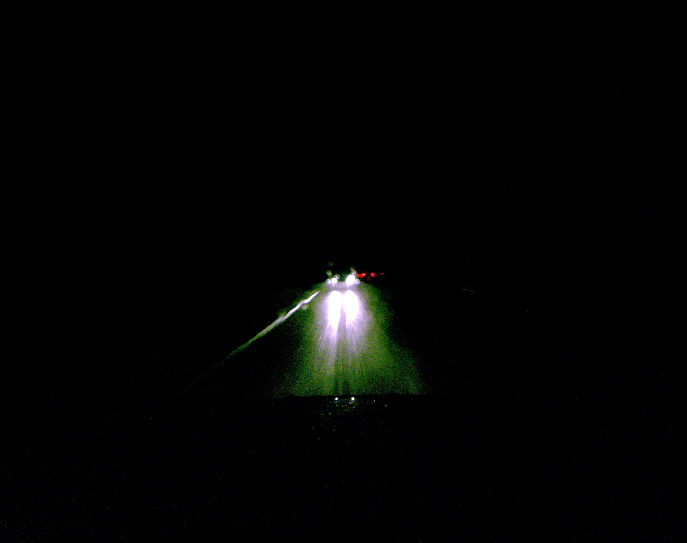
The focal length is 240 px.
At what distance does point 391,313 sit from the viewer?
922cm

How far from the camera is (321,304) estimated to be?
494 inches

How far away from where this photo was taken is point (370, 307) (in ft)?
35.9

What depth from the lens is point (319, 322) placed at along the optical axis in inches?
318

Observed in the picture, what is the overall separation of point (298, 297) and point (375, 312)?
6393mm

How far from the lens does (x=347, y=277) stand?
77.3 ft

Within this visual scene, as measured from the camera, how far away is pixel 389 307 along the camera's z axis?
1078cm

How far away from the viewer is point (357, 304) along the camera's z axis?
12.1m

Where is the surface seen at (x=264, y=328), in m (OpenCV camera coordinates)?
(-2.26, 1.52, 6.78)

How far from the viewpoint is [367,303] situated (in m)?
12.4

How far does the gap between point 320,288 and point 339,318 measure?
13.6 m

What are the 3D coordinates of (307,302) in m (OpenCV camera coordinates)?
(-2.06, 1.57, 13.45)

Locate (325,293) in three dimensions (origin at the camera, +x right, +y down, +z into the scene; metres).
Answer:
(-1.48, 1.51, 18.48)

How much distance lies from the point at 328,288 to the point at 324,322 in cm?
1650

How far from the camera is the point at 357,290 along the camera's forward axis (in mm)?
21083
